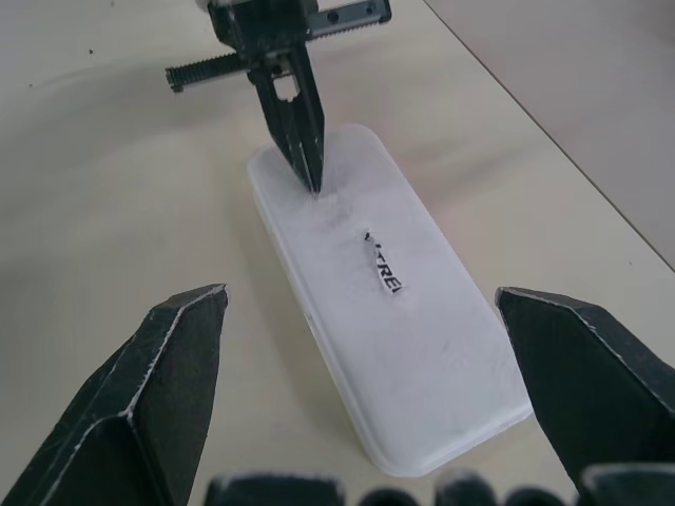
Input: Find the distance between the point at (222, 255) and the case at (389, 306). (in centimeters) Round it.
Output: 10 cm.
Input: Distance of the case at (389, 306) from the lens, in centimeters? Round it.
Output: 21 cm.
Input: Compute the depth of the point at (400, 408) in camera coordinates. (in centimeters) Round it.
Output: 19 cm.
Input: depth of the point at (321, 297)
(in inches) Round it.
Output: 8 in.
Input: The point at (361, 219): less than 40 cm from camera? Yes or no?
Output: Yes.
